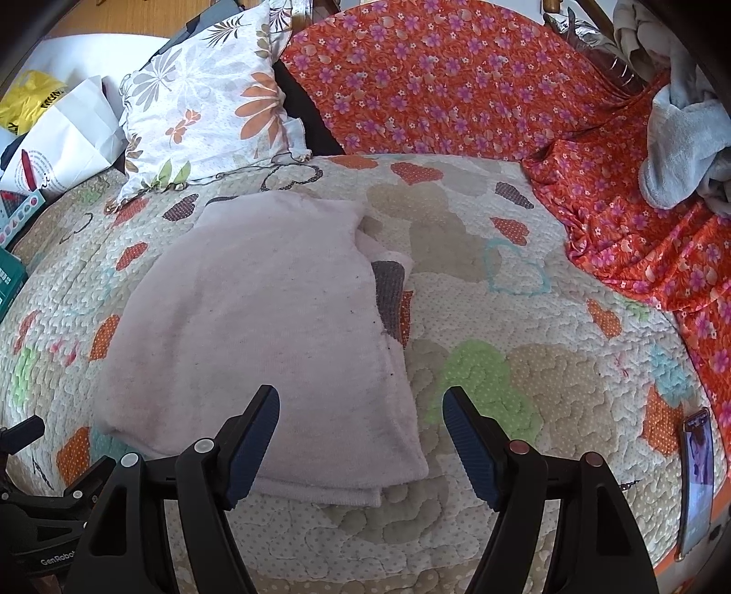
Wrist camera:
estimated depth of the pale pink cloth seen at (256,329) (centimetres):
17.4
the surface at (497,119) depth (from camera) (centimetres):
43.2
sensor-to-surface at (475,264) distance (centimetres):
28.9
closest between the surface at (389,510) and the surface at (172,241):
surface at (389,510)
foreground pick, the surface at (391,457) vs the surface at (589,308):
surface at (391,457)
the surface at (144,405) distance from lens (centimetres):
13.3
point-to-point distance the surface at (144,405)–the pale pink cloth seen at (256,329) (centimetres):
9.4
